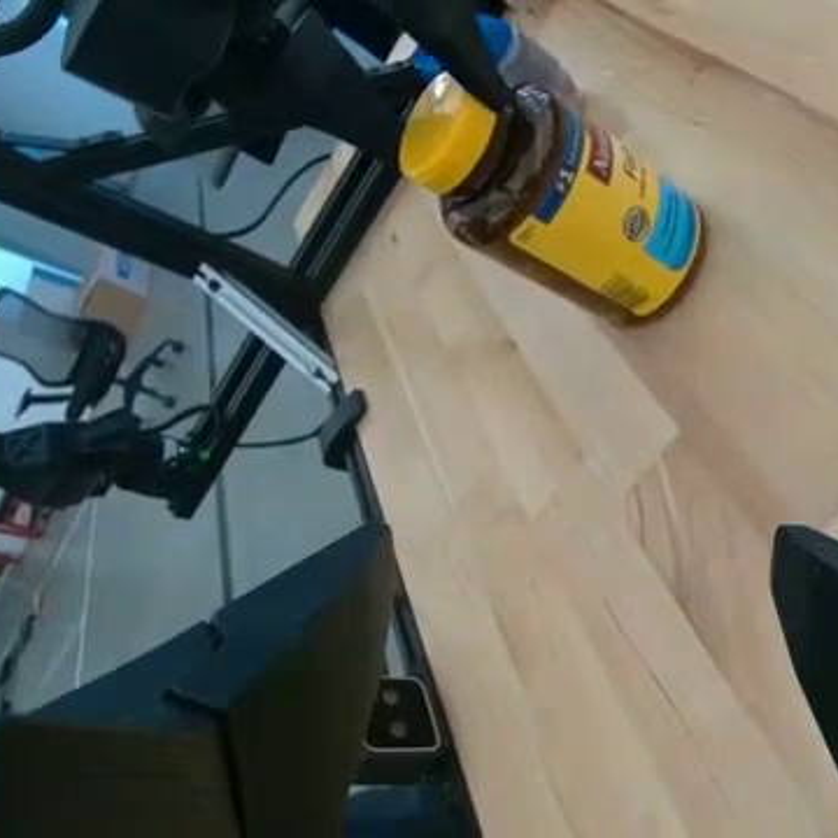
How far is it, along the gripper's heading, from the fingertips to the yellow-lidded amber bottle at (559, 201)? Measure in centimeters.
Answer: 22 cm
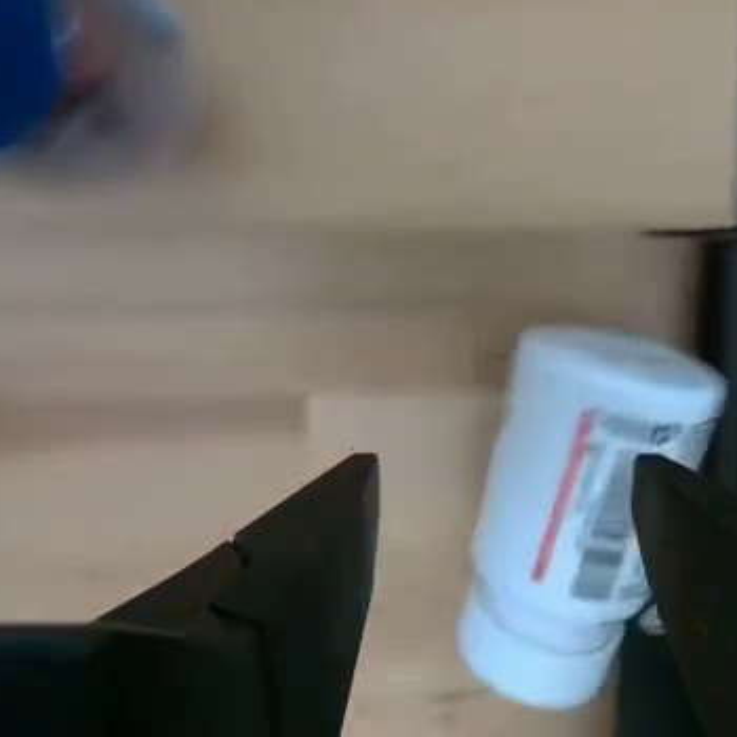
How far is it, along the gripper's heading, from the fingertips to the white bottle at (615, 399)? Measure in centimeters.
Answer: 4 cm
